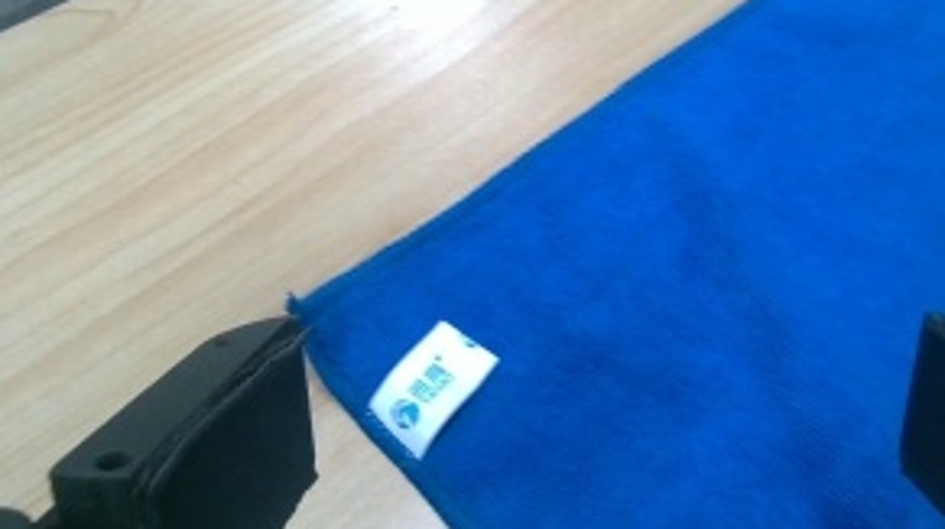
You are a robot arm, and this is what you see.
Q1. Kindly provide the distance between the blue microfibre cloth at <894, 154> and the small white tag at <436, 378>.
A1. 17.1 centimeters

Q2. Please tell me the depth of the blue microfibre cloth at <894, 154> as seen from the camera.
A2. 23.8 centimeters

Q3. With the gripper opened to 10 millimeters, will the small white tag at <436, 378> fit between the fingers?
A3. no

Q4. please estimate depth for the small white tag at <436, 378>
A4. 19.4 centimeters

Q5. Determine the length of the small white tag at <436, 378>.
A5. 3.3 centimeters

